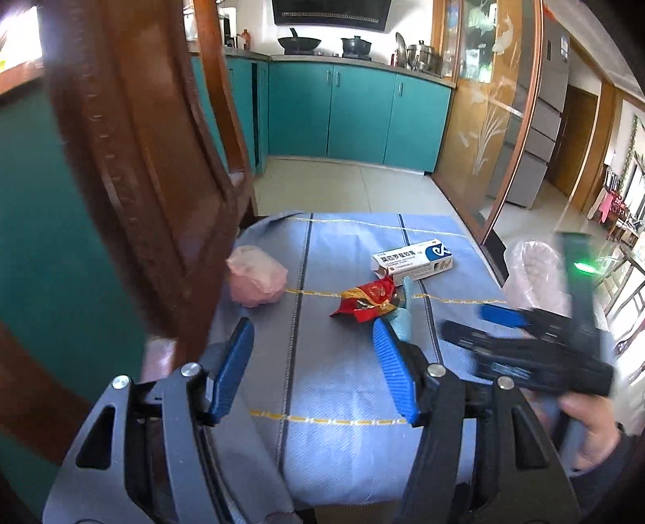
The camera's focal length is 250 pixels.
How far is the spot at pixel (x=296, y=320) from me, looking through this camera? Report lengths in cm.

About 28.0 cm

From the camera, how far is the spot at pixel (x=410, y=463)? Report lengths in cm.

About 16.2 cm

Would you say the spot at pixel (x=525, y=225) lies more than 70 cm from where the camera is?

Yes

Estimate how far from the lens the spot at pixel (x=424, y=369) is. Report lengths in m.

About 0.075 m

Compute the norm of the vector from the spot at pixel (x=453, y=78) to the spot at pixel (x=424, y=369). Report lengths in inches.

About 79.4 in

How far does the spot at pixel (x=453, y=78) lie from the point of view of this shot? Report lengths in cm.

About 125.1 cm

